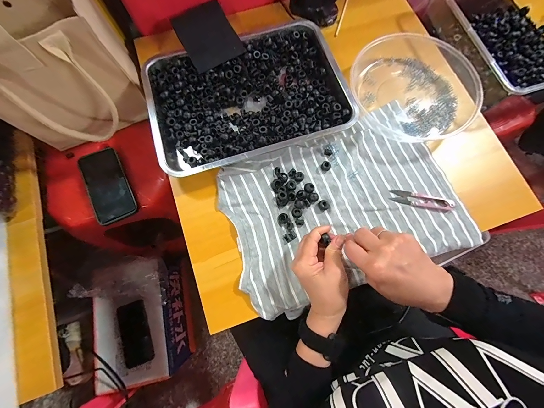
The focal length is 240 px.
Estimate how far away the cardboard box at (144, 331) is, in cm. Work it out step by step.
Opposite edges: (136, 257), (136, 388)
Actual size parallel to the image plane ≈ 38.7 cm
Size in pixels = 388 - 257 = 131 px
Depth = focal length * actual size / size in pixels = 240 * 38.7 / 131 = 70.9 cm
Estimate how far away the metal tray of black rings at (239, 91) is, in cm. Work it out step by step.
Opposite edges: (151, 122), (340, 70)
Actual size parallel to the image plane ≈ 35.5 cm
Size in pixels = sqrt((340 - 151)^2 + (122 - 70)^2) = 196 px
Depth = focal length * actual size / size in pixels = 240 * 35.5 / 196 = 43.5 cm
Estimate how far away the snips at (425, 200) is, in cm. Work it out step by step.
Opposite edges: (390, 192), (454, 205)
Actual size parallel to the image plane ≈ 11.1 cm
Size in pixels = sqrt((454 - 390)^2 + (205 - 192)^2) = 65 px
Depth = focal length * actual size / size in pixels = 240 * 11.1 / 65 = 41.0 cm
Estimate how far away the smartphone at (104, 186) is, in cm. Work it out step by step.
Opposite edges: (94, 152), (121, 219)
Actual size parallel to the image plane ≈ 14.7 cm
Size in pixels = sqrt((121 - 94)^2 + (219 - 152)^2) = 72 px
Depth = focal length * actual size / size in pixels = 240 * 14.7 / 72 = 49.0 cm
